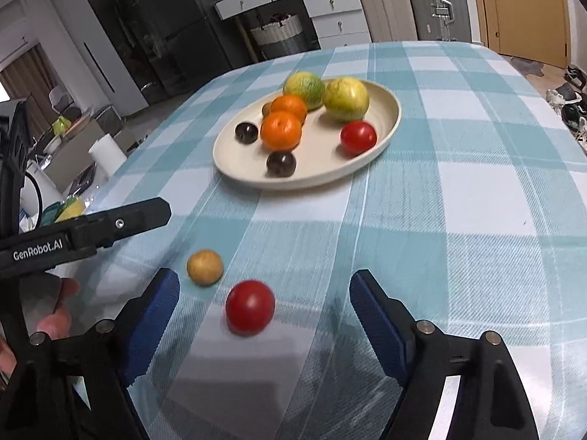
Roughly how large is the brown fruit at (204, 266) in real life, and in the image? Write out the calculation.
Physical size ≈ 2.6 cm
Opposite edges: (195, 252), (215, 283)
Apparent size = √((215 - 195)² + (283 - 252)²) = 37 px
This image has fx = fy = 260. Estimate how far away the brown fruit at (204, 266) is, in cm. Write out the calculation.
Distance = focal length × physical size / apparent size = 260 × 2.6 / 37 = 18.3 cm
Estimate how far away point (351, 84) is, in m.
0.23
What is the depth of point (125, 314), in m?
0.08
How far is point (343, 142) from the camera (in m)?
0.21
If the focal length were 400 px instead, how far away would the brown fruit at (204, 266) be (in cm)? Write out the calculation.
Distance = focal length × physical size / apparent size = 400 × 2.6 / 37 = 28.1 cm
